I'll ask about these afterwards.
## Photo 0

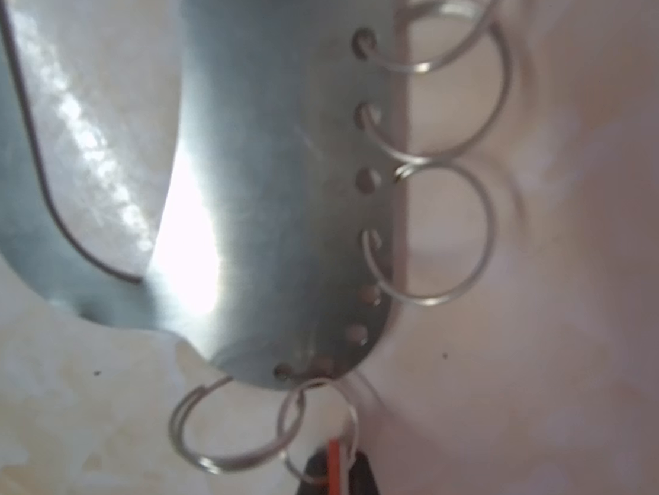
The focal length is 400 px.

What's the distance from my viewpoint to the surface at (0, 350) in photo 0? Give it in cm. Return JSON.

{"result_cm": 8.5}

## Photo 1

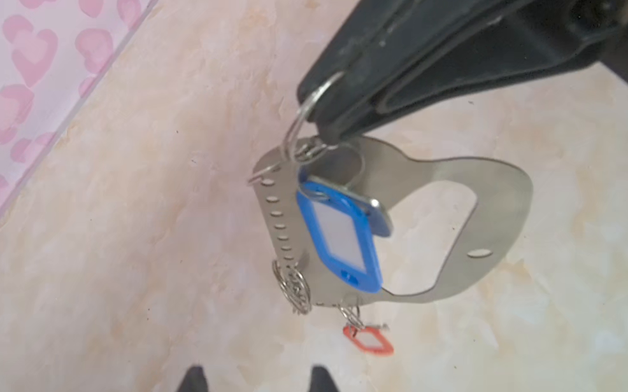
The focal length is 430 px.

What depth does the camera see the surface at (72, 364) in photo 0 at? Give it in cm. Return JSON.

{"result_cm": 8.6}

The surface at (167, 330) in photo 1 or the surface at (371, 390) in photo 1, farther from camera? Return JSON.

{"result": "surface at (167, 330) in photo 1"}

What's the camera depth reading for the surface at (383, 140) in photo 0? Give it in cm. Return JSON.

{"result_cm": 6.9}

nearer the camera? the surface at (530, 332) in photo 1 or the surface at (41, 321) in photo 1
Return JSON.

{"result": "surface at (530, 332) in photo 1"}

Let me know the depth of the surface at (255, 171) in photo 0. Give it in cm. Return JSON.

{"result_cm": 7.2}

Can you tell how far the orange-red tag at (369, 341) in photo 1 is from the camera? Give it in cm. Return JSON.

{"result_cm": 33.7}

